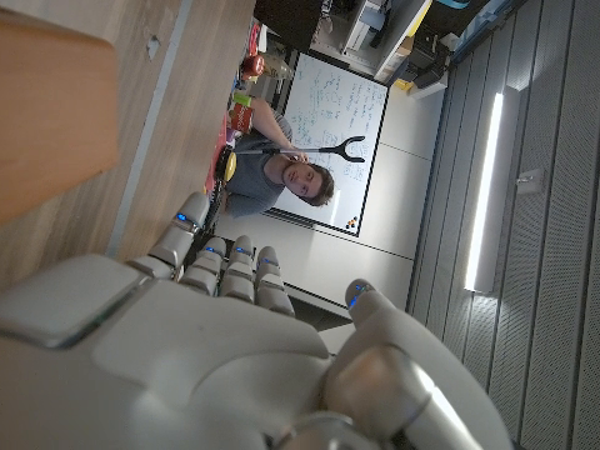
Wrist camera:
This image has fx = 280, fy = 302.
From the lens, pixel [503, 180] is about 1.76m away.
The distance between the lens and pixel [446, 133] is 2.51m.
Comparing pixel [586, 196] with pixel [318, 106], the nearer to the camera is pixel [586, 196].
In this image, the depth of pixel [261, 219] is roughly 2.28m.
